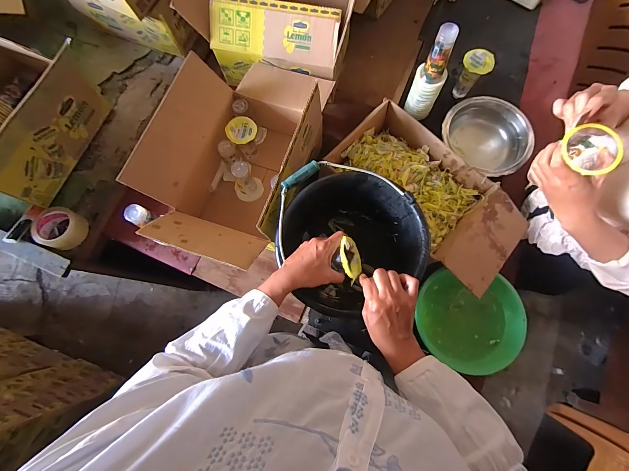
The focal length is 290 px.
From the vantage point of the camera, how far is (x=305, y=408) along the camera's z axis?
10.20 inches

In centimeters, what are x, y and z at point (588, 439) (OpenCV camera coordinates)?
(100.1, 74.5, 105.3)

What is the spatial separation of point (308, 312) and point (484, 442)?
1.404 feet

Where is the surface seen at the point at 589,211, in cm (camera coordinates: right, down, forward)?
(42.2, -3.6, 44.2)

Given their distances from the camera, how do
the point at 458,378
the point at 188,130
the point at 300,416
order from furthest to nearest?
the point at 188,130 → the point at 458,378 → the point at 300,416

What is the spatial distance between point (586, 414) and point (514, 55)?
1370mm

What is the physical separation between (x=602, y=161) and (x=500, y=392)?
1260 millimetres

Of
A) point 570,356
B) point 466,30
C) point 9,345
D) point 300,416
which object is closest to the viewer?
point 300,416

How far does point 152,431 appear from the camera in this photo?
0.695ft

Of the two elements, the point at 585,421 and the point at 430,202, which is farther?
the point at 585,421

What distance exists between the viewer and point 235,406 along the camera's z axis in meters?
0.24

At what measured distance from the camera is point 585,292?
1.35 metres

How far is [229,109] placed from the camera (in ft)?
2.35

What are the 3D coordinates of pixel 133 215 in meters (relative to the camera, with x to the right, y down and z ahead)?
(-0.398, -0.044, 0.632)

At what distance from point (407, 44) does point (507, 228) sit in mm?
644

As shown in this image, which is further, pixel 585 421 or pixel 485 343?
pixel 585 421

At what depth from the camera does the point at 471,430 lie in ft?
1.23

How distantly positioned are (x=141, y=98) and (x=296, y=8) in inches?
19.73

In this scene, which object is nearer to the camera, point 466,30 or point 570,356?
point 466,30

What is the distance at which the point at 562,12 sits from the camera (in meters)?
0.87

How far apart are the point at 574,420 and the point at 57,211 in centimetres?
190.4

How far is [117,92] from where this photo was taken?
0.83 metres

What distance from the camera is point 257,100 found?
722 millimetres
